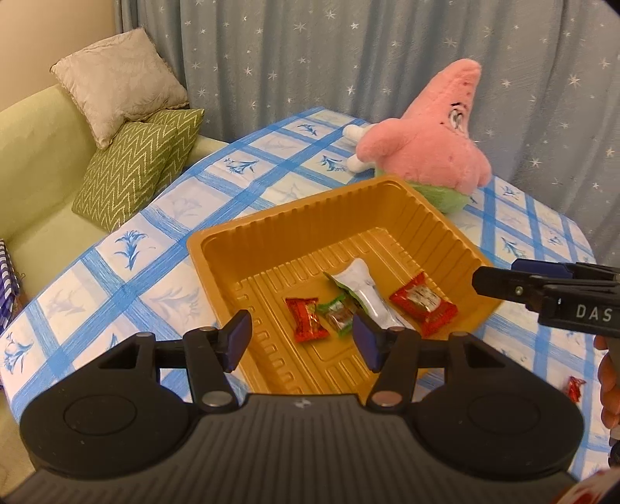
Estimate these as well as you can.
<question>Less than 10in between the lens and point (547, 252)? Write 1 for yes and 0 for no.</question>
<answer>0</answer>
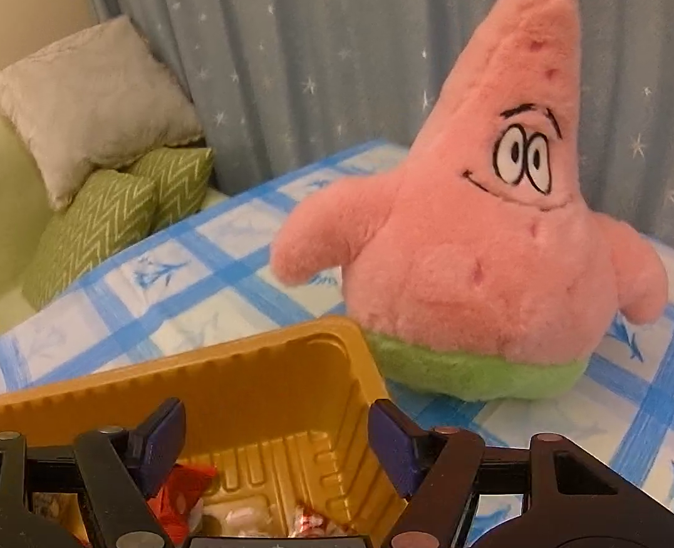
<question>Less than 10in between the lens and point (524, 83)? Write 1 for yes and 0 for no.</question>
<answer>1</answer>
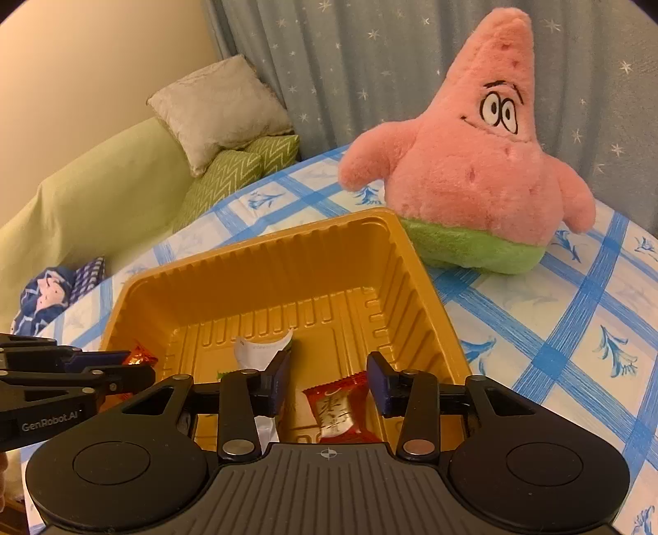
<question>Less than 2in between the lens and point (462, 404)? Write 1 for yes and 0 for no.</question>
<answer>0</answer>
